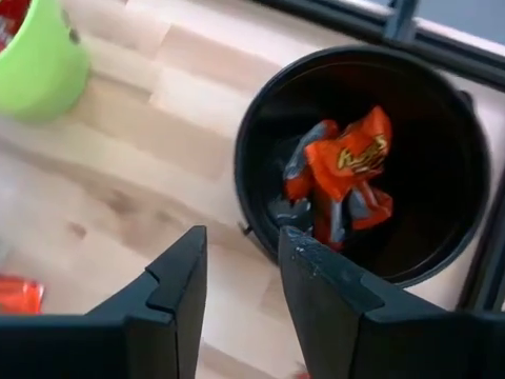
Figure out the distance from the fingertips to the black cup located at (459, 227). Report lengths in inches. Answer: 6.0 inches
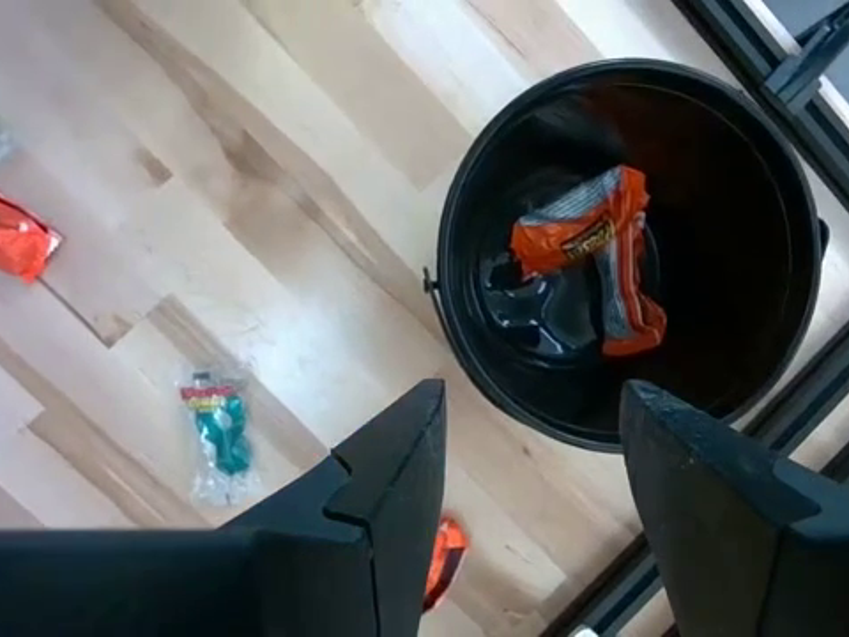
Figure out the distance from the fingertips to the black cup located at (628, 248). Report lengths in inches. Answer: 8.1 inches
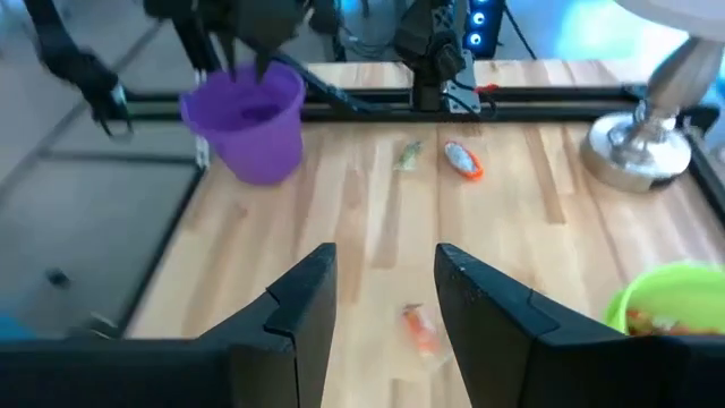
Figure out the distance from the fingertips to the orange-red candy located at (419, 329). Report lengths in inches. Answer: 13.1 inches
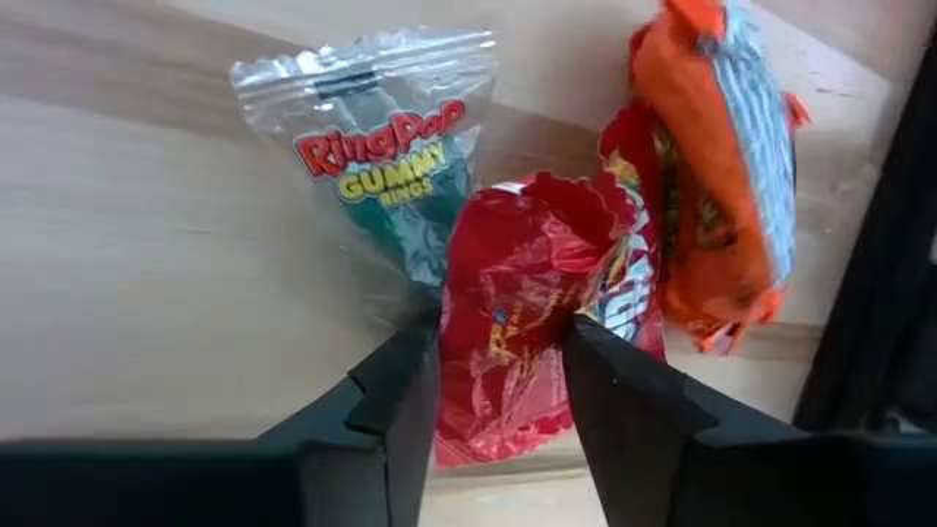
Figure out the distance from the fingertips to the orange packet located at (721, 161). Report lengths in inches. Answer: 2.3 inches
